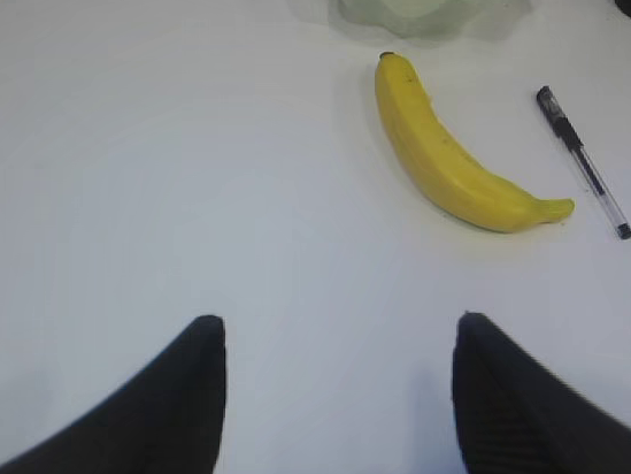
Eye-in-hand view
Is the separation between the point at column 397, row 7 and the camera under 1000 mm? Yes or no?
yes
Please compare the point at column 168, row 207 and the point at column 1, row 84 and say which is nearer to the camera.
point at column 168, row 207
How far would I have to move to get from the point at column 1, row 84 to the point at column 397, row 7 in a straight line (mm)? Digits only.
354
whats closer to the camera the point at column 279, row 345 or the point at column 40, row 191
point at column 279, row 345
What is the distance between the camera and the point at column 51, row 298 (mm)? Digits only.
362
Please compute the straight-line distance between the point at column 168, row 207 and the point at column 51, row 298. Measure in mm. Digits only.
93
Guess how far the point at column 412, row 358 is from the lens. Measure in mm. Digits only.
347
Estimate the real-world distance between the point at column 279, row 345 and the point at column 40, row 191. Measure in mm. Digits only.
206
